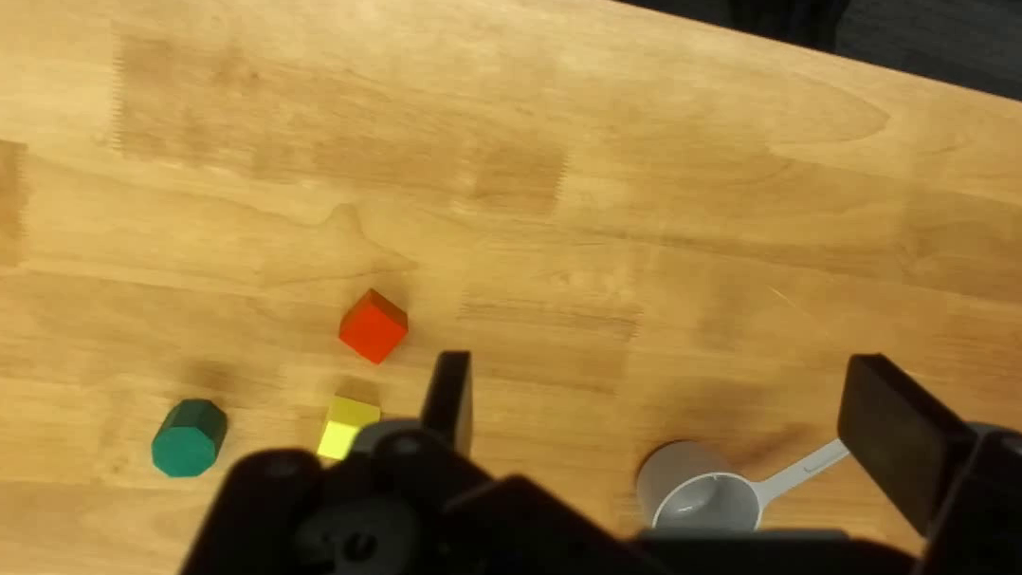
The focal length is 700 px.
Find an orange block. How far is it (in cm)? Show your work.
Pixel: (373, 331)
Opposite edges: (354, 350), (392, 303)
Apparent size = sqrt((392 - 354)^2 + (350 - 303)^2) = 60 px
Actual size: about 3.8 cm
Distance = focal length * actual size / apparent size = 700 * 3.8 / 60 = 44.3 cm
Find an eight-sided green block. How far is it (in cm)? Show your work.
Pixel: (187, 442)
Opposite edges: (163, 423), (216, 454)
Apparent size = sqrt((216 - 163)^2 + (454 - 423)^2) = 61 px
Actual size: about 3.7 cm
Distance = focal length * actual size / apparent size = 700 * 3.7 / 61 = 42.5 cm
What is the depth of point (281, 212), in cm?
43.8
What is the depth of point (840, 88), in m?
0.478
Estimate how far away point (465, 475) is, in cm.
10.5
